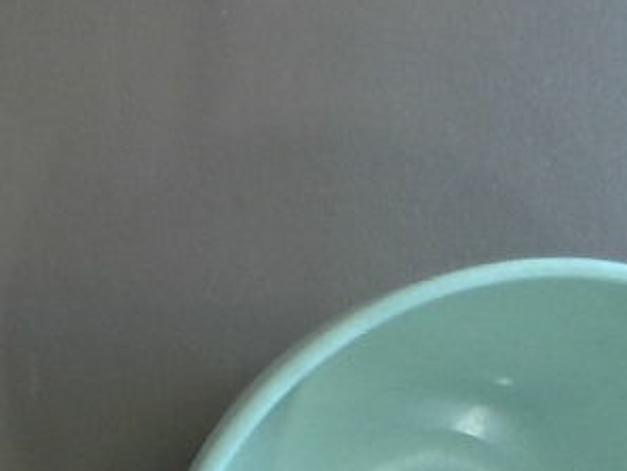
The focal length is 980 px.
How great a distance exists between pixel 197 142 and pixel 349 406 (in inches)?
2.40

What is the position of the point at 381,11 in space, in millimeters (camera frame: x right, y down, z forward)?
(14, -47, 209)

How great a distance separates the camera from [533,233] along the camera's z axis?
22.1 cm

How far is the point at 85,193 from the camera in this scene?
7.70 inches

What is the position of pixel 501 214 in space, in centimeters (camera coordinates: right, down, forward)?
(4.0, -0.5, 21.9)

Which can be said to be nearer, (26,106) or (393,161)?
(26,106)

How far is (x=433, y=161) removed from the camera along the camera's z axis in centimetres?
21.4

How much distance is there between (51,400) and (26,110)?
59mm

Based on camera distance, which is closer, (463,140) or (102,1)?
(102,1)

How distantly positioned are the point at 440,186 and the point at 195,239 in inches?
2.11

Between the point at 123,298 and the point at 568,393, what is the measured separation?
89 millimetres

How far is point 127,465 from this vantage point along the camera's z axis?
0.659 feet

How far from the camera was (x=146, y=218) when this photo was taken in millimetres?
199

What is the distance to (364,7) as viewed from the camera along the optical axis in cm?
20.8

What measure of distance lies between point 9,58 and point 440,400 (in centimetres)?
11.0

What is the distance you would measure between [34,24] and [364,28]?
0.068 metres

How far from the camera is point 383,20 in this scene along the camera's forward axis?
0.687 ft

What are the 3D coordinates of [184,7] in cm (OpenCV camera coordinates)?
(-2.6, -4.7, 19.9)

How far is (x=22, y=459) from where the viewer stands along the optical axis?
195 mm

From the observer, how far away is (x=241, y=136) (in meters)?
0.203
